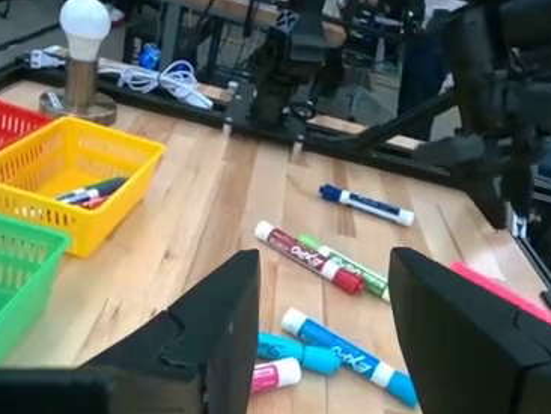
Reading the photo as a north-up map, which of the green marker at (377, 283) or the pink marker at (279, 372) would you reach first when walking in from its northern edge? the green marker
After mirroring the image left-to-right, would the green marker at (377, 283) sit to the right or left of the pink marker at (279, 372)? left
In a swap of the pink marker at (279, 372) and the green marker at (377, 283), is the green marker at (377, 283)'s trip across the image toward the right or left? left
